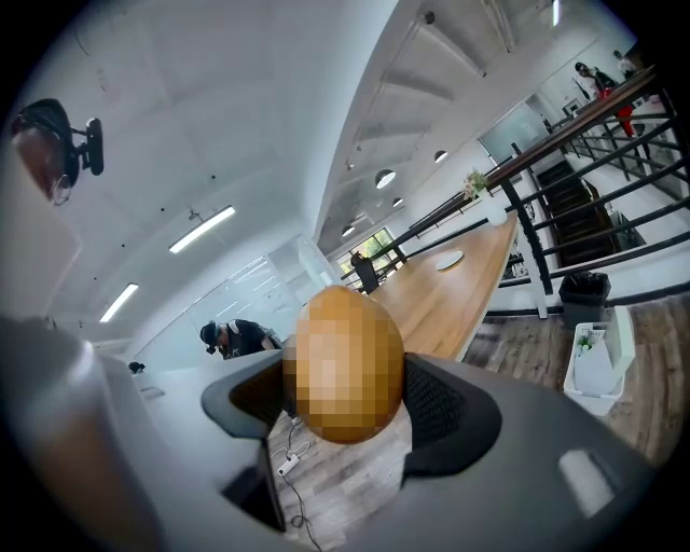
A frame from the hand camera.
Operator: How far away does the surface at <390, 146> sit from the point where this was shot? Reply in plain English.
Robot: Depth: 4.08 metres.
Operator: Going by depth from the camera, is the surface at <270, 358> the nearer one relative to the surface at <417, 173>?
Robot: Yes
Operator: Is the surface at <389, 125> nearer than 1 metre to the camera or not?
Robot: No
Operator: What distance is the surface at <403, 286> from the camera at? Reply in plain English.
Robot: Approximately 0.95 metres.
